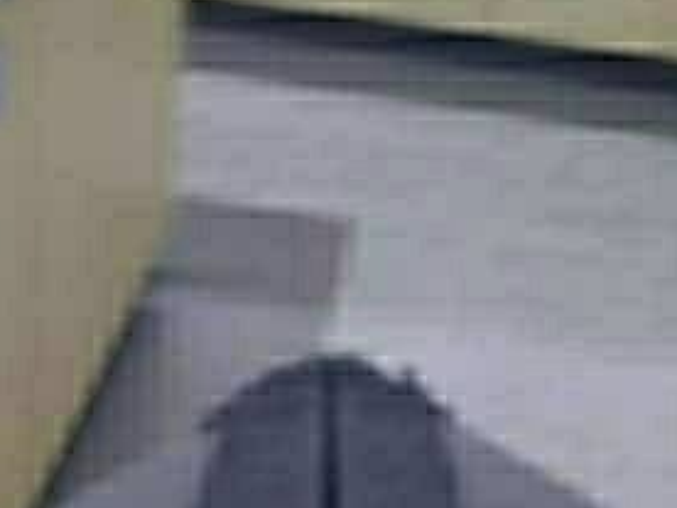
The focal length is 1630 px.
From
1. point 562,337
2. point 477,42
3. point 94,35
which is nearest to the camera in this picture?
point 94,35

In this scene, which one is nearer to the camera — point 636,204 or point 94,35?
point 94,35

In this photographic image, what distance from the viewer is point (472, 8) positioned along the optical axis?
390.3 cm

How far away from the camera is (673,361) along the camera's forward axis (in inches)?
105.26

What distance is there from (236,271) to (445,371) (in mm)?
464

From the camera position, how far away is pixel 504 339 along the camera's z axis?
8.816ft

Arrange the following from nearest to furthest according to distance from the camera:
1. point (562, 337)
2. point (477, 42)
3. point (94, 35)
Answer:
point (94, 35) < point (562, 337) < point (477, 42)

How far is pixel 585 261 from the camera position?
2.982 meters

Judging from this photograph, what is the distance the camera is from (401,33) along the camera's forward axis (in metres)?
4.055

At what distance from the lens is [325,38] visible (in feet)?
13.045

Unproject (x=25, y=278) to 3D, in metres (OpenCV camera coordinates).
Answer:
(-0.362, 0.029, 1.890)

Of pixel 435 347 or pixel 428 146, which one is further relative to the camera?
pixel 428 146

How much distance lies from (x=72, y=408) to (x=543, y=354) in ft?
2.741

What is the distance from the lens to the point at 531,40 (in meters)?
3.918

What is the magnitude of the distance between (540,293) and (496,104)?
3.002ft

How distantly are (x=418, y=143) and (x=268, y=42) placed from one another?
25.22 inches

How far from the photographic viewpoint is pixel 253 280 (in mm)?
2801

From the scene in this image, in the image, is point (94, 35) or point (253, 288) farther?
point (253, 288)

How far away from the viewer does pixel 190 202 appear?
3061mm

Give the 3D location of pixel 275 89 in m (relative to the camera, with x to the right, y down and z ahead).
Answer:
(-0.138, -0.364, 3.640)

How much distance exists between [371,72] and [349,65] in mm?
58

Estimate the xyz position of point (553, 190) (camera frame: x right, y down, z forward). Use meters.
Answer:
(0.431, -0.128, 3.273)

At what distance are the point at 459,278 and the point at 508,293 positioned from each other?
0.306 ft
